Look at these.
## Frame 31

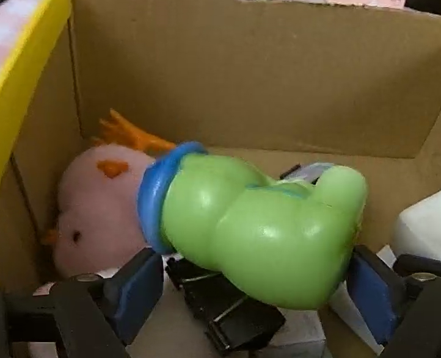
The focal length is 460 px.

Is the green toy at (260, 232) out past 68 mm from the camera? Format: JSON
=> {"estimate": true}
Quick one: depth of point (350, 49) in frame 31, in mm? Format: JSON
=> {"estimate_mm": 232}
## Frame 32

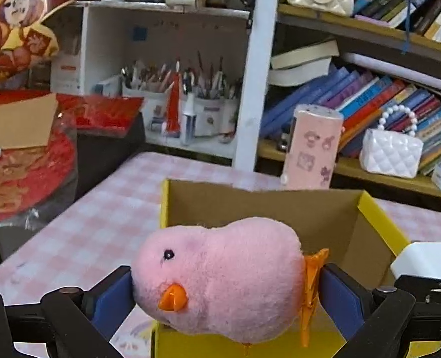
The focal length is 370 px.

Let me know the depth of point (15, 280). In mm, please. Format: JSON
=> {"estimate_mm": 367}
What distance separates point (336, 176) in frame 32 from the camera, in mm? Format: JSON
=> {"estimate_mm": 739}
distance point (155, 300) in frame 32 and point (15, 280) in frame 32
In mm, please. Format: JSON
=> {"estimate_mm": 328}
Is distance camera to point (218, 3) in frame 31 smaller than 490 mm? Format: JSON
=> {"estimate": true}
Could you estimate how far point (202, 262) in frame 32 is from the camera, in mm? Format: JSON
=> {"estimate_mm": 128}
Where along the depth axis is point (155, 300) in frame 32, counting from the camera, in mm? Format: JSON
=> {"estimate_mm": 126}
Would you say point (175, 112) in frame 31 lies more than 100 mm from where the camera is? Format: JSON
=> {"estimate": true}
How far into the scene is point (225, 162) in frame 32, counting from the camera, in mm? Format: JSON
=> {"estimate_mm": 811}
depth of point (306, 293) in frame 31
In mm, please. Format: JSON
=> {"estimate_mm": 120}
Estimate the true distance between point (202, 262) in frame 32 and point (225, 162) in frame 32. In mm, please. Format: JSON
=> {"estimate_mm": 686}
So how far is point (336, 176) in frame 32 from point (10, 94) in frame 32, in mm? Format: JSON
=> {"estimate_mm": 766}
